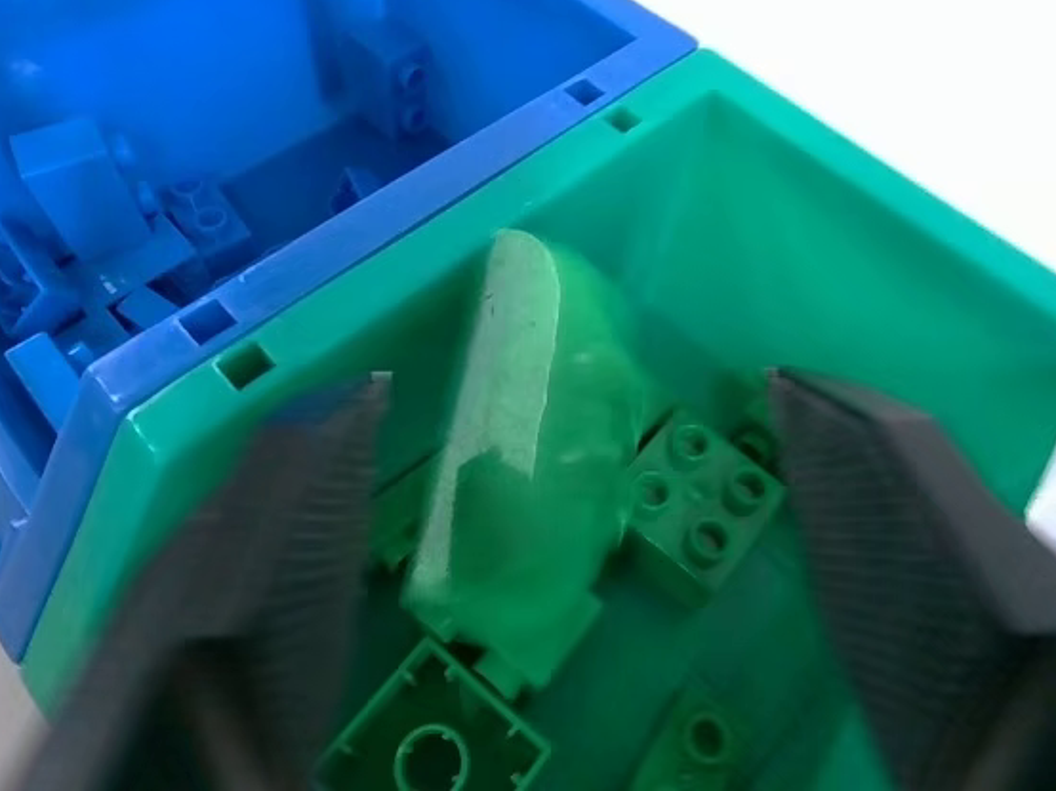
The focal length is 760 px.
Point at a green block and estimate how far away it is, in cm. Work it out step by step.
Pixel: (706, 504)
Edge pixels: (642, 568), (736, 449)
Span in the image = √((736 − 642)² + (568 − 449)²) = 152 px
True span ≈ 3.4 cm
Distance = focal length × true span / span in the image = 760 × 3.4 / 152 = 17.0 cm
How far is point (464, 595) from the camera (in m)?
0.121
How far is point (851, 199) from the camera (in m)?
0.149
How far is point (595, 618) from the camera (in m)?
0.151
